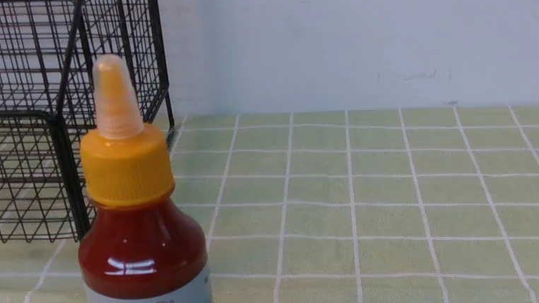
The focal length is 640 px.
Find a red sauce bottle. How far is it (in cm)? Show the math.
Pixel: (141, 252)
Endpoints: (80, 263), (202, 232)
Apparent span = √((202 − 80)² + (263 − 232)²) = 126 px
True span ≈ 5.0 cm
Distance from the camera = focal length × true span ÷ apparent span = 640 × 5.0 ÷ 126 = 25.4 cm
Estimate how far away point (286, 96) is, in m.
0.627
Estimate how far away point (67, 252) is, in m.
0.433
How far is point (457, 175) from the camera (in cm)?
51.5
